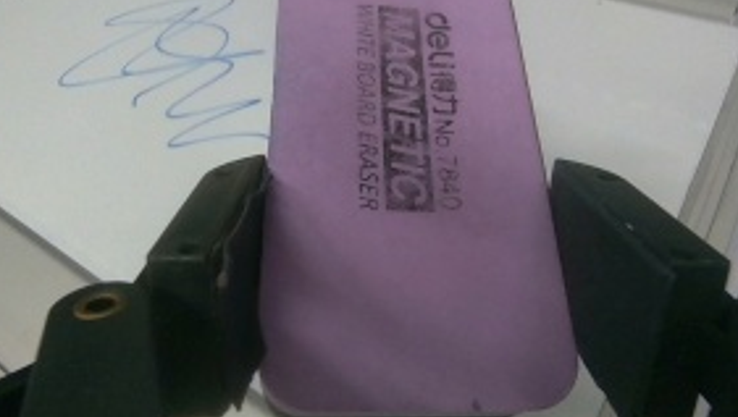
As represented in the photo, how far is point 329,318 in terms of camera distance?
0.086 meters

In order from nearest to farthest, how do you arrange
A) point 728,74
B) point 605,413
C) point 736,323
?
1. point 736,323
2. point 605,413
3. point 728,74

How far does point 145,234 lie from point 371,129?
0.177 metres

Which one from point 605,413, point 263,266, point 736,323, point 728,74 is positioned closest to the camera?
point 736,323

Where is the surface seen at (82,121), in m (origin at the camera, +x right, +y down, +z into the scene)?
(-0.148, -0.045, 0.288)

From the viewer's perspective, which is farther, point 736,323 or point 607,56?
point 607,56

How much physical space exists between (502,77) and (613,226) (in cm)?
4.1

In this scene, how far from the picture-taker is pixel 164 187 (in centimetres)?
25.7

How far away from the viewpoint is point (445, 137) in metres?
0.099

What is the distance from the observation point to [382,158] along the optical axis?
0.096 m

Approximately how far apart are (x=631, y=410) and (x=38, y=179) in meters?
0.279

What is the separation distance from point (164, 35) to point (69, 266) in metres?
0.145

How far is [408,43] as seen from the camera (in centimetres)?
11.1

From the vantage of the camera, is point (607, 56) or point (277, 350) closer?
point (277, 350)

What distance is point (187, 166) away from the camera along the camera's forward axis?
26.1cm

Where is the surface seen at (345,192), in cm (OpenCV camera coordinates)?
(-0.4, -0.3, 9.3)

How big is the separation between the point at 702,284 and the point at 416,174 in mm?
44

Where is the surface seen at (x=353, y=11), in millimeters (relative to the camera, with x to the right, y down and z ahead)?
(-3, -41, 115)

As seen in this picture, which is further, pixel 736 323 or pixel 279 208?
pixel 279 208

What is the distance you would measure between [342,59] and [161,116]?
20.1 centimetres

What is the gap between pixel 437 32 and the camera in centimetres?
11.4

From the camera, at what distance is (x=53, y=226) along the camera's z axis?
254 mm

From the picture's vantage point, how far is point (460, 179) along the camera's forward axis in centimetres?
9.6
